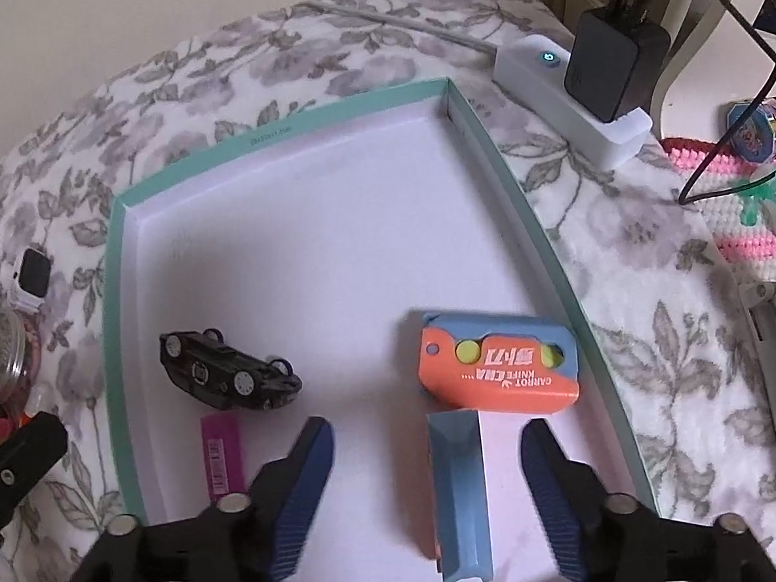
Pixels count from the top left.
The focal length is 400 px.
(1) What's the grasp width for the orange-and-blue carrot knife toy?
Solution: About 4.3cm, judging by the image.
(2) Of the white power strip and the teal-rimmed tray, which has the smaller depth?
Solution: The teal-rimmed tray sits closer.
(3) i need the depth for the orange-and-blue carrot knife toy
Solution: Roughly 16.4cm from the viewpoint.
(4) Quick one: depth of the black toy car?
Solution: About 15.4cm.
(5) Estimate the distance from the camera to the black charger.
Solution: Around 16.1cm.
